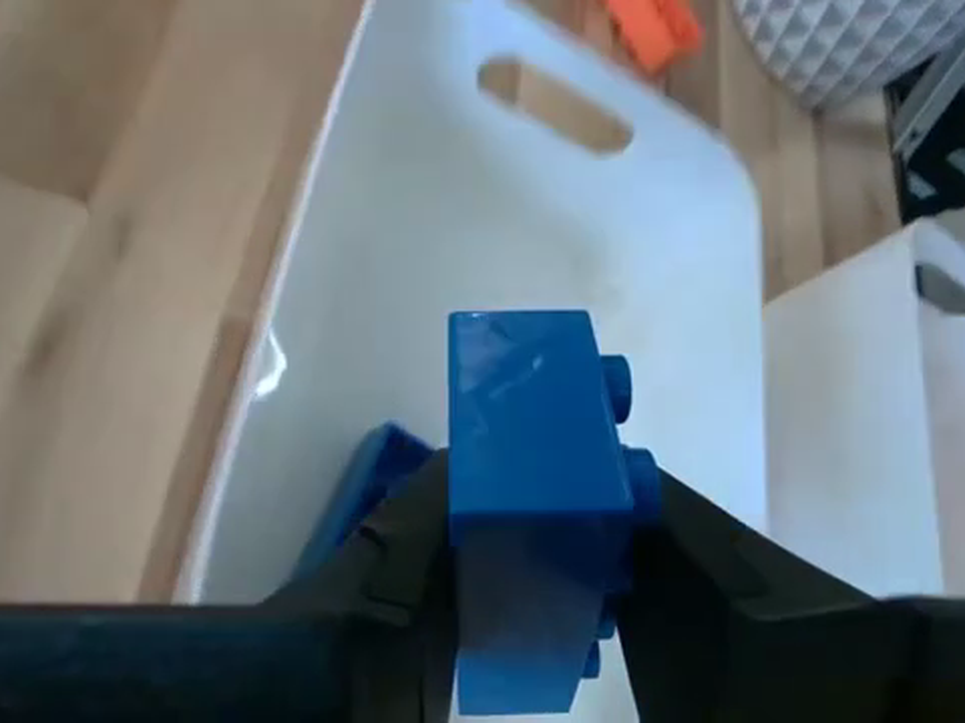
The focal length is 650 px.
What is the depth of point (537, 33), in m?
0.186
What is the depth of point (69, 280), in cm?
17.9
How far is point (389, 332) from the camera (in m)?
0.226
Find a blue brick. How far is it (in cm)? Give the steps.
Pixel: (521, 472)
Opposite edges: (449, 512), (632, 512)
Size in the image = 632 − 449 = 183 px
Real size ≈ 2.1 cm
Depth = focal length × real size ÷ size in the image = 650 × 2.1 ÷ 183 = 7.5 cm
